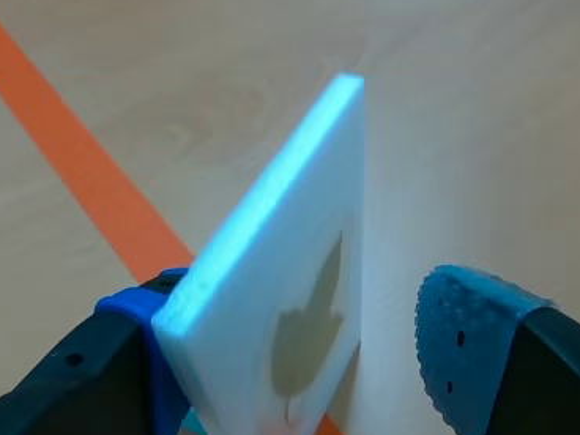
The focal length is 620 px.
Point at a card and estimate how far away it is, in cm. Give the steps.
Pixel: (287, 287)
Edge pixels: (206, 431), (364, 114)
Apparent span = sqrt((364 - 206)^2 + (431 - 114)^2) = 354 px
Actual span: about 7.3 cm
Depth = focal length * actual span / apparent span = 620 * 7.3 / 354 = 12.8 cm
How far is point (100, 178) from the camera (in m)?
0.230
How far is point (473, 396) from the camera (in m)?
0.121
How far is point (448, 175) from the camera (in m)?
0.220
